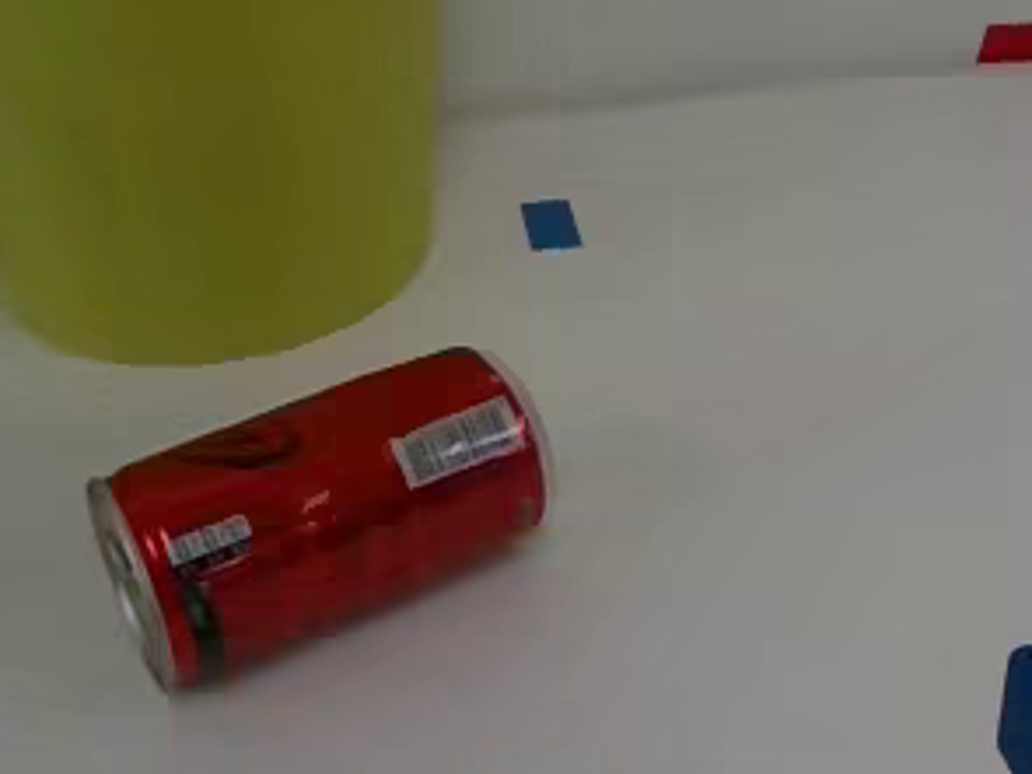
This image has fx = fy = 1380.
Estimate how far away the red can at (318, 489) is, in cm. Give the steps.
Real span: about 5.5 cm
Endpoints: (286, 408), (369, 616)
Span in pixels = sqrt((369 - 286)^2 + (616 - 408)^2) = 224 px
Distance = focal length * real span / span in pixels = 1380 * 5.5 / 224 = 33.9 cm
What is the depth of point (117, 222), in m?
0.417
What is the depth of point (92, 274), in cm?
43.1
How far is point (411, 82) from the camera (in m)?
0.458
